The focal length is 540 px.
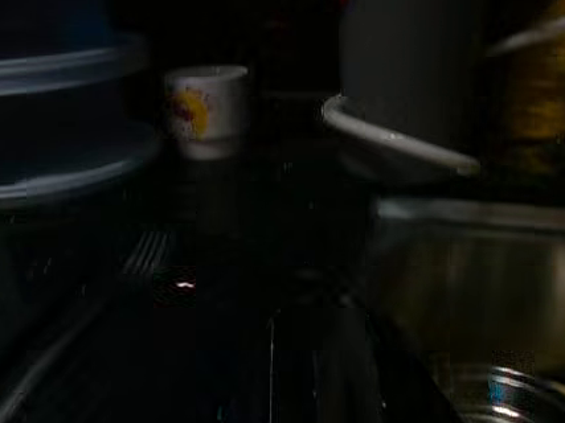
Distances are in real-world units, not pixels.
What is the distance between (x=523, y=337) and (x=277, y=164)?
0.901ft

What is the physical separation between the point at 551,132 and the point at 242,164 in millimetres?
284

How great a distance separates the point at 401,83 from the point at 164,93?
24.0 cm

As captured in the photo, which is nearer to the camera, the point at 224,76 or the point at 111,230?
the point at 111,230

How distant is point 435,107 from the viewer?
435 mm

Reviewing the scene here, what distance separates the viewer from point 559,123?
1.531ft

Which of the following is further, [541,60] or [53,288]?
[541,60]

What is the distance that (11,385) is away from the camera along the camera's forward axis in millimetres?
232

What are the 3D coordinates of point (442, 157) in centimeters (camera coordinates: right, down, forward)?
(12.4, -4.2, 41.6)

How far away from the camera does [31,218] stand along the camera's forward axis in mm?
417

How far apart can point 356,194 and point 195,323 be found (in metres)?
0.218

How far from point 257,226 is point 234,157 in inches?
6.82

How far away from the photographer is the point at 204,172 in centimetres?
51.0

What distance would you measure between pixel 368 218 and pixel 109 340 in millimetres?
232

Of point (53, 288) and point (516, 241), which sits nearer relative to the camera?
point (53, 288)

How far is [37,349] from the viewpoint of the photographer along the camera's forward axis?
0.256 m

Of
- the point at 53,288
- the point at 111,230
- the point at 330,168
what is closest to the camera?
the point at 53,288

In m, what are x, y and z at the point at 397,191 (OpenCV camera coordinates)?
(0.100, -0.018, 0.465)

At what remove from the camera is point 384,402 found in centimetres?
7.0

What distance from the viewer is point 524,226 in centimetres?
44.0

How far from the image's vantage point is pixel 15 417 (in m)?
0.212

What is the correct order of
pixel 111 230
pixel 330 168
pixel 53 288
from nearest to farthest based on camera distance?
1. pixel 53 288
2. pixel 111 230
3. pixel 330 168

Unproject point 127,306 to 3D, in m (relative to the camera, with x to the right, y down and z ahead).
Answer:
(-0.087, 0.053, 0.291)
